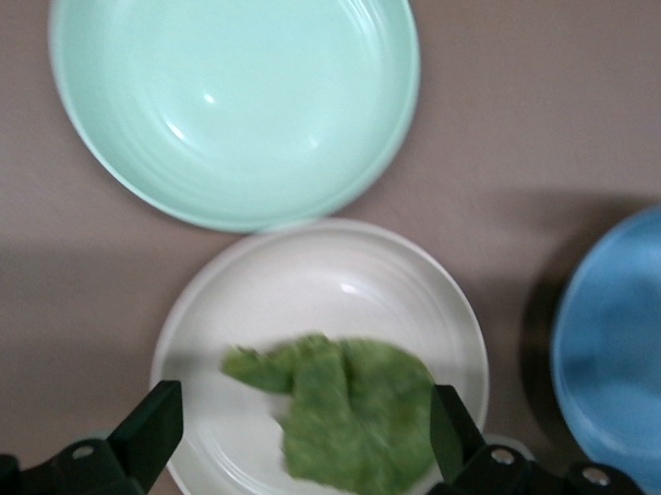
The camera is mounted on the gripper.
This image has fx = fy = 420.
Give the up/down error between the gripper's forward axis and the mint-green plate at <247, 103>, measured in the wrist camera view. up by 0.14 meters
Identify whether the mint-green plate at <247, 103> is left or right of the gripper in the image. left
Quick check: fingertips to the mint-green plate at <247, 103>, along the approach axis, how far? ~0.10 meters
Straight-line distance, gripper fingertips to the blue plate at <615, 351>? ~0.24 meters
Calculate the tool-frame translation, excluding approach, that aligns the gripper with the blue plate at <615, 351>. right by 0.20 meters, then down by 0.02 meters
